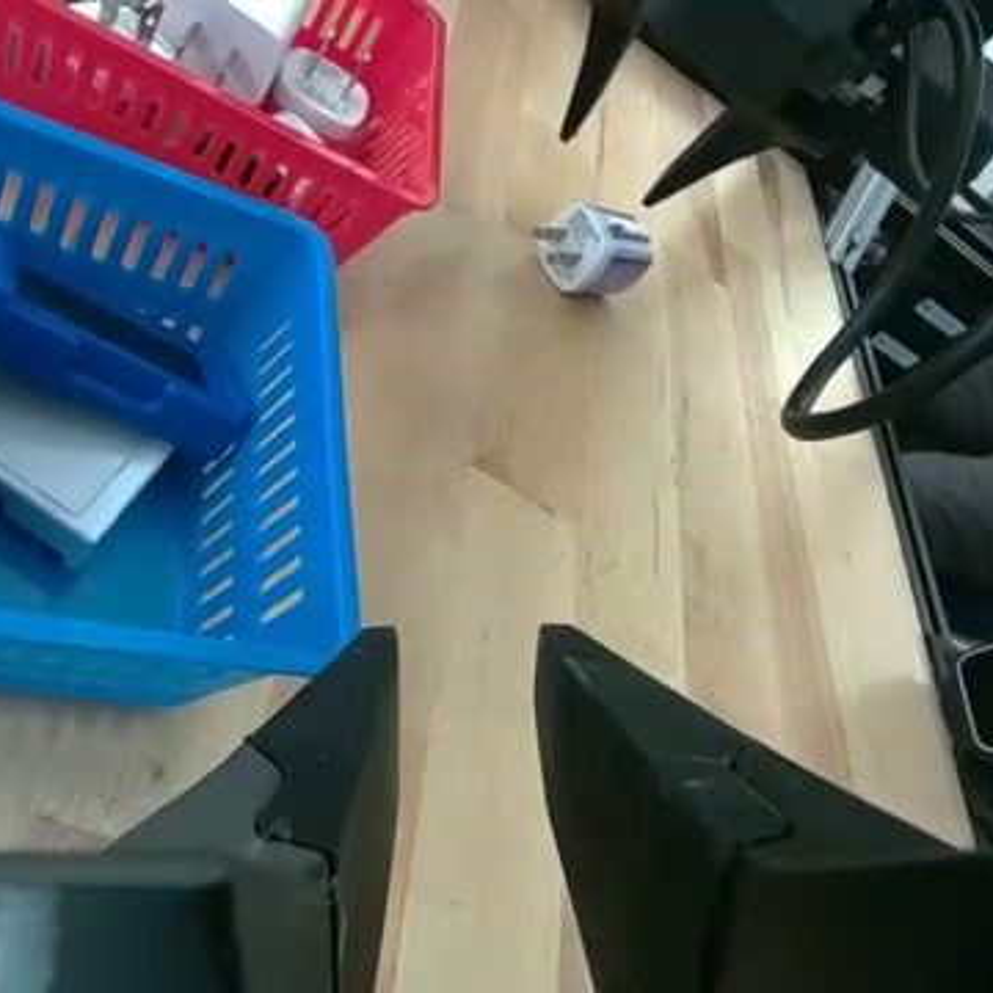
To centre the red basket at <17, 51> in the frame, would a left or right pan of the camera help?
left
If you cut the photo in half but wanted to keep the part of the red basket at <17, 51>, which half would you throw away, left or right?
right
